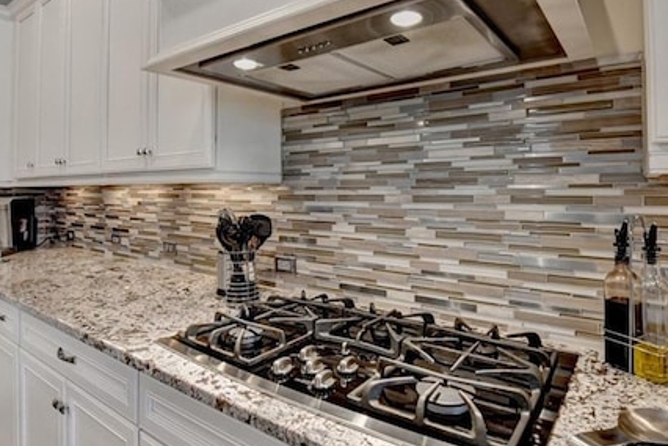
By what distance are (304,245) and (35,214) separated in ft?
7.69

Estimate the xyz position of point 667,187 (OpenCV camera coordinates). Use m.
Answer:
(0.76, -0.08, 1.00)

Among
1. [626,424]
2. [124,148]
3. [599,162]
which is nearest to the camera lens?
[626,424]

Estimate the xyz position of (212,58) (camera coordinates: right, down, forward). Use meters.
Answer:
(-0.34, -0.46, 1.31)

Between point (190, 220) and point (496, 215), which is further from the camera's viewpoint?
point (190, 220)

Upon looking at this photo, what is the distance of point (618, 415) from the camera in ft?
2.64

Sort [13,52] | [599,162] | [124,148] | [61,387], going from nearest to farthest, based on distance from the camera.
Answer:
[599,162] → [61,387] → [124,148] → [13,52]

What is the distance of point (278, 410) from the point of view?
2.99 ft

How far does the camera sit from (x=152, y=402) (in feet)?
4.04

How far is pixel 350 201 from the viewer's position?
166 centimetres

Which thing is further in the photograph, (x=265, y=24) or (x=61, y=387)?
(x=61, y=387)

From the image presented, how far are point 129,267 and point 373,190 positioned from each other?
1.49 meters

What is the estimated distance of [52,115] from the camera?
8.58 ft

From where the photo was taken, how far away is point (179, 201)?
94.3 inches

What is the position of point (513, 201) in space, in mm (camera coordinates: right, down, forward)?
(498, -60, 1249)

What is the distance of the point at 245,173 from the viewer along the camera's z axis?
1.74 m

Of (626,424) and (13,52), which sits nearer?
(626,424)

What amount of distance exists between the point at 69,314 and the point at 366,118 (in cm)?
116

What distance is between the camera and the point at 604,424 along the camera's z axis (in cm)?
78

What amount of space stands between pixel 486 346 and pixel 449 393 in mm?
318

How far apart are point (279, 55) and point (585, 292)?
3.28ft

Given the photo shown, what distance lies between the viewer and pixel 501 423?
2.69 feet

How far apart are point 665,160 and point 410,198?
806mm
